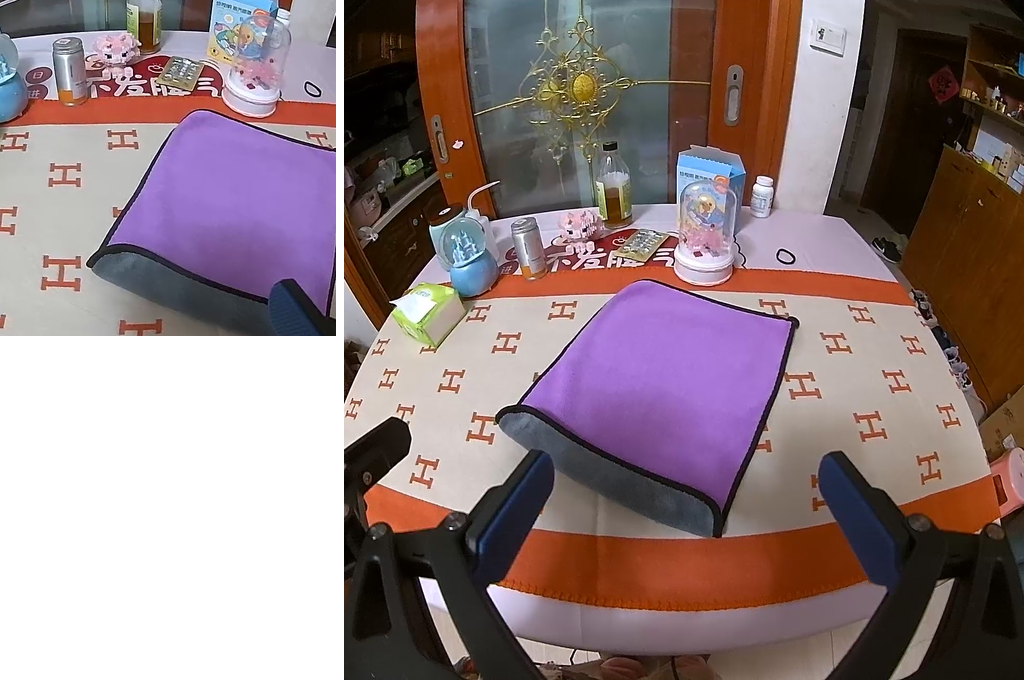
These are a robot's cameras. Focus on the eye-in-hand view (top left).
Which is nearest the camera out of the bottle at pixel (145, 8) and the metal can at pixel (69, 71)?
metal can
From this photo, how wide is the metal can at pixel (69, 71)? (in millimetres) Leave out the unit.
54
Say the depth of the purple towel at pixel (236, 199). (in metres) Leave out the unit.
0.422
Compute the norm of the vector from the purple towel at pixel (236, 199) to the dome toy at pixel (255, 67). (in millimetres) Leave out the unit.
232
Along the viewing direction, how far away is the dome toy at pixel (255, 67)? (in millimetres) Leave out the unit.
484
